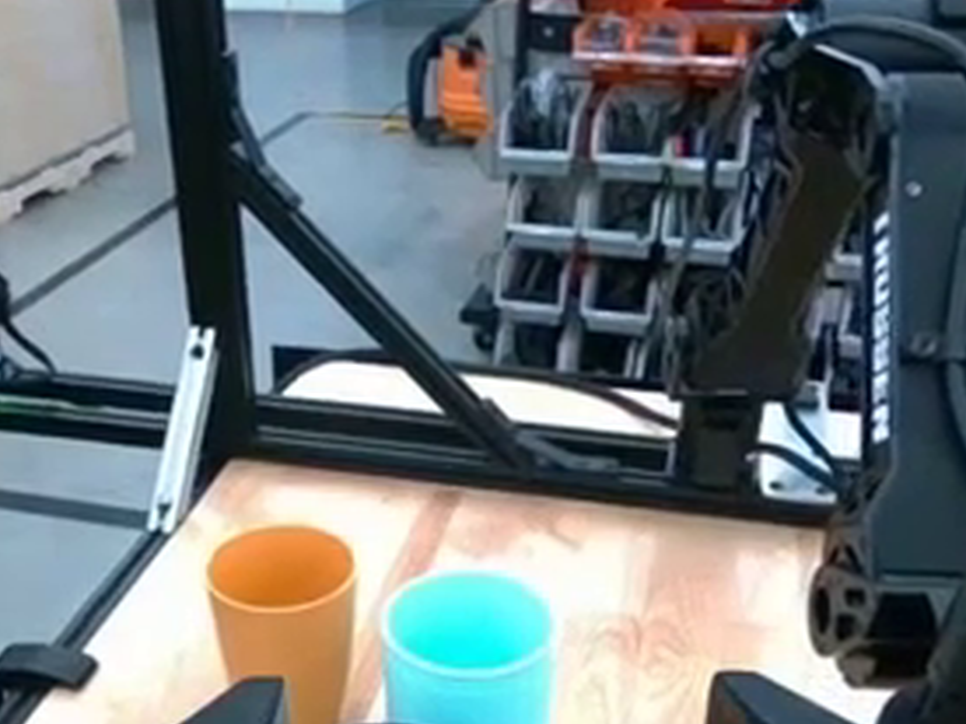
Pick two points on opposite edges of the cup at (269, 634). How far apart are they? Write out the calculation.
True span ≈ 6.5 cm
Edges: (219, 639), (352, 628)
Apparent span = √((352 - 219)² + (639 - 628)²) = 133 px
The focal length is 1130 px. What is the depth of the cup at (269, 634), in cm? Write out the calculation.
Distance = focal length × true span / apparent span = 1130 × 6.5 / 133 = 55.2 cm
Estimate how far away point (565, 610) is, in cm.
70.5
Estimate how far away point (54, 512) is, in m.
2.46
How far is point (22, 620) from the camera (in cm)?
212.7
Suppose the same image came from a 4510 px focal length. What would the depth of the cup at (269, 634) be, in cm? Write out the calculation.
Distance = focal length × true span / apparent span = 4510 × 6.5 / 133 = 220.4 cm
